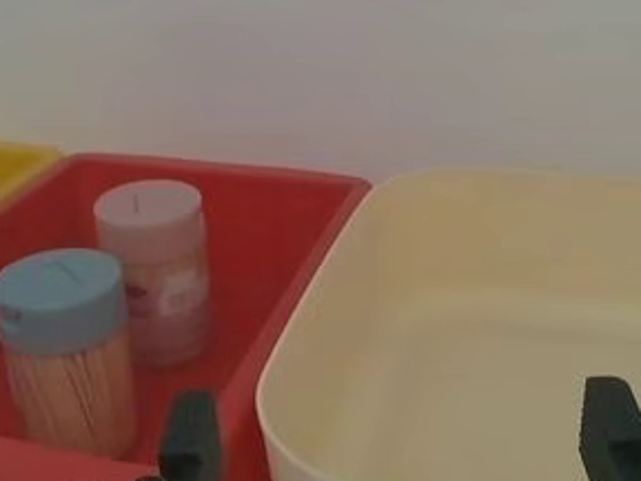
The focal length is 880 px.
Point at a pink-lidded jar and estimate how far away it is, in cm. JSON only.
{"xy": [149, 222], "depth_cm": 38.8}
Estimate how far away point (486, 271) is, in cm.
48.4
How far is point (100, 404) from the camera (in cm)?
34.4
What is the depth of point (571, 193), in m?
0.462
